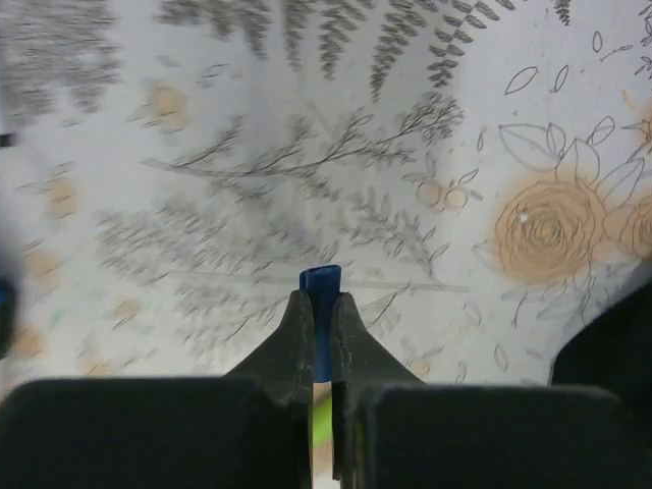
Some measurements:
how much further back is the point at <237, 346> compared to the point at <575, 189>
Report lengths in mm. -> 35
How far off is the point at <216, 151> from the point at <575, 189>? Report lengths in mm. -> 136
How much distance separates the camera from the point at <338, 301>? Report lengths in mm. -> 133
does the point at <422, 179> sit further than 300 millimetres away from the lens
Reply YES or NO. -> NO
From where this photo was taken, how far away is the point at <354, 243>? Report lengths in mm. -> 177
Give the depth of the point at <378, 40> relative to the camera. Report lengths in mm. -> 153
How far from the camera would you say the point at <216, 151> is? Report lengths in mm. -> 171
